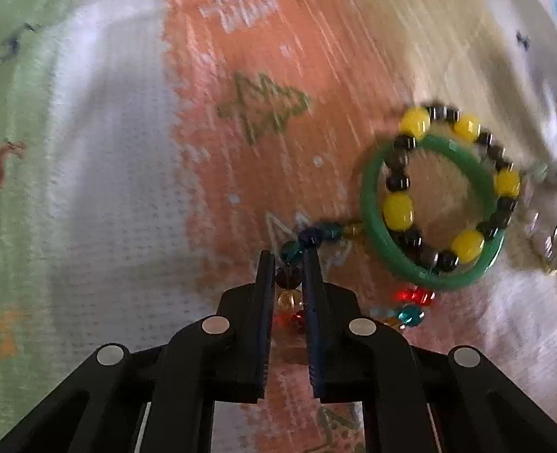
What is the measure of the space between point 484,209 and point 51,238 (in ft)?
0.65

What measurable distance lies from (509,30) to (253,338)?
245 mm

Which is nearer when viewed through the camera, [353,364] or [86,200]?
[353,364]

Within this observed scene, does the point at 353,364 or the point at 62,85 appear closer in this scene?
the point at 353,364

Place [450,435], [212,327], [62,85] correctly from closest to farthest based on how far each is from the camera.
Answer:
[450,435] → [212,327] → [62,85]

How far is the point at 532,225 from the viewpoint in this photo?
5.55 inches

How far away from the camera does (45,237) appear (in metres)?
0.12

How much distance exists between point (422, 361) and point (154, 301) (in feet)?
0.32

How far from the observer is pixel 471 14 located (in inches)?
6.49

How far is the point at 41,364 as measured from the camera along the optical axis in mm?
112

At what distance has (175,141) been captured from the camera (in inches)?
5.43

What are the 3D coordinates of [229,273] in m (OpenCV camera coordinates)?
(-0.019, 0.018, 0.129)

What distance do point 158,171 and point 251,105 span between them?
0.05 m

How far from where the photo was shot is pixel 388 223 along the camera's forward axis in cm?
12.9

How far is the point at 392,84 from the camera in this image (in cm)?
15.3

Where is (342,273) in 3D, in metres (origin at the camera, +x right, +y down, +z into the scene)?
(0.025, 0.019, 0.134)

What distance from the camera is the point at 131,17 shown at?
0.500 ft

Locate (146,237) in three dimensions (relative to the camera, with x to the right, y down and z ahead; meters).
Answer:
(-0.052, 0.005, 0.128)

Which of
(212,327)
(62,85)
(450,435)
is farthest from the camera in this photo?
(62,85)

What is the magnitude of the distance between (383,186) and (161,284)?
9.8cm

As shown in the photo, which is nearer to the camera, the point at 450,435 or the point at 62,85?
the point at 450,435

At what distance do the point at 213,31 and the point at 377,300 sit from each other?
15.2 centimetres

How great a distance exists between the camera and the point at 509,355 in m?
0.13
